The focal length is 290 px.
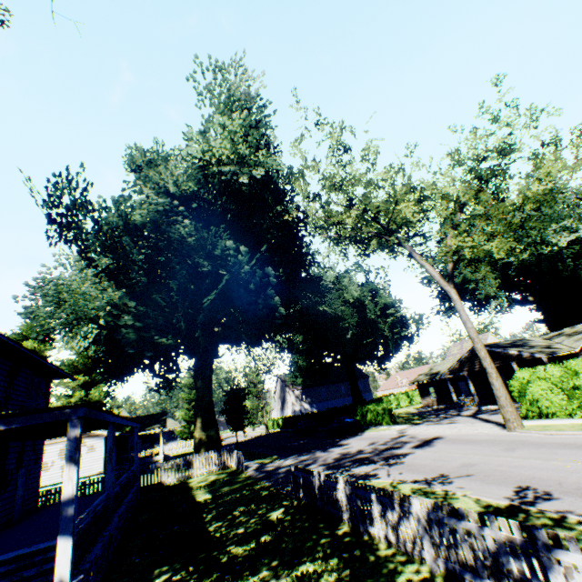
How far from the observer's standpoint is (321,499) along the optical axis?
10.1 meters

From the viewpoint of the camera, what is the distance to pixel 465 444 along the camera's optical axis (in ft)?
51.6

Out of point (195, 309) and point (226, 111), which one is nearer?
point (195, 309)

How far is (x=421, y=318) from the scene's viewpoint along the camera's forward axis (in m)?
56.3

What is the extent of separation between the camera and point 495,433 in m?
16.8

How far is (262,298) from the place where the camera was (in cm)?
1966

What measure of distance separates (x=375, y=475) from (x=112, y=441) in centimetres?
1113

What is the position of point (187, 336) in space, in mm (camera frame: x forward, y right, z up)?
(20078, -7121, -3106)

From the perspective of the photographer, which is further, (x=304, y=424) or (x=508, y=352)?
(x=304, y=424)

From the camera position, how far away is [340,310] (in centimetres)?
4744

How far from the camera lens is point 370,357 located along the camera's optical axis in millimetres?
55500

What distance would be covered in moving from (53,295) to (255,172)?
17187 mm

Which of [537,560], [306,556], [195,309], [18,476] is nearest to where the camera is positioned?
[537,560]

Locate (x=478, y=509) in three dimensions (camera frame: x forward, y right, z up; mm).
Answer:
(7832, 5054, -5886)

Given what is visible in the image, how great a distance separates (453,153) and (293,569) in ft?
83.3

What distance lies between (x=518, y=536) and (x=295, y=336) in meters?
50.9

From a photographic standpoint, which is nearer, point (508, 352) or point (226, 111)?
point (226, 111)

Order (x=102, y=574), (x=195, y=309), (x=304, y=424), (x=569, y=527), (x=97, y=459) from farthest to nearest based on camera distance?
(x=304, y=424), (x=97, y=459), (x=195, y=309), (x=102, y=574), (x=569, y=527)

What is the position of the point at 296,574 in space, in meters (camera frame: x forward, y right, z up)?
(6.66, 0.11, -6.48)

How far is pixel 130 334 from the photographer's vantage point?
819 inches

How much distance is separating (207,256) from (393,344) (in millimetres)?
41536

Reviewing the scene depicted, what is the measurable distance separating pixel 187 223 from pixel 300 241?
520 inches

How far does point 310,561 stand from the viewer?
23.3 feet
